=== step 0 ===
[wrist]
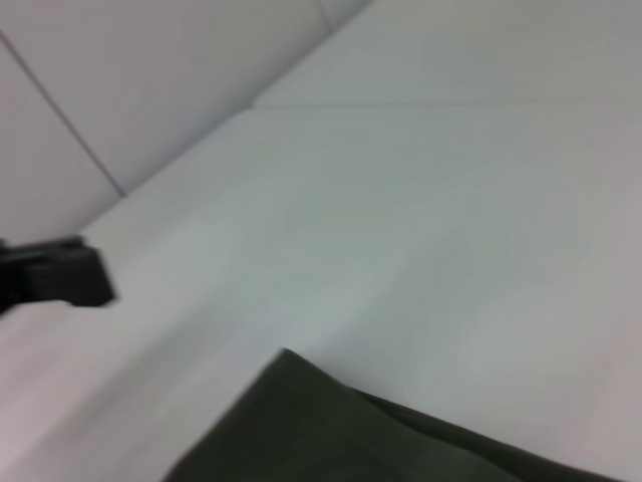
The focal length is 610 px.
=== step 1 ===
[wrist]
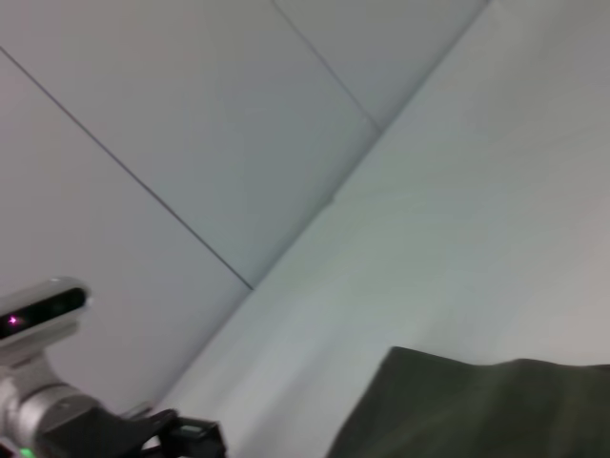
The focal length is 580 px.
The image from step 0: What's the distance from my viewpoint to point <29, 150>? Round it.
Depth: 71 cm.
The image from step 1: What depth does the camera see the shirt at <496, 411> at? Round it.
That's 30 cm.
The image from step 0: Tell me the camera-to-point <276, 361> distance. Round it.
Around 32 cm.
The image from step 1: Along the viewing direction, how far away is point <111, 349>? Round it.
Maybe 86 cm.
